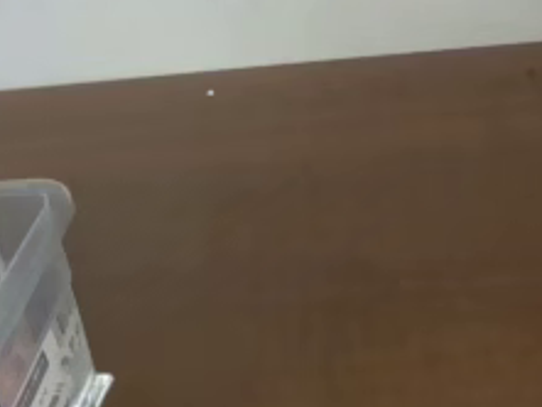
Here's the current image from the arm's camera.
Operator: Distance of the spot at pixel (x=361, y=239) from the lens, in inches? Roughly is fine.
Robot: 16 in
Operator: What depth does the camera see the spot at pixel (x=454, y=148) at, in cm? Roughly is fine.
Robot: 48 cm
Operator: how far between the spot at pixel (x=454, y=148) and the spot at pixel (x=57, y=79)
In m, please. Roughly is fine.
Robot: 0.34 m
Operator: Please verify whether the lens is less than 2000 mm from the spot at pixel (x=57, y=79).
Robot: Yes
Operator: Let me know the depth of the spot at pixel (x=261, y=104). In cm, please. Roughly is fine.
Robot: 57 cm
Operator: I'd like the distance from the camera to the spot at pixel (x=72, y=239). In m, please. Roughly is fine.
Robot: 0.46 m
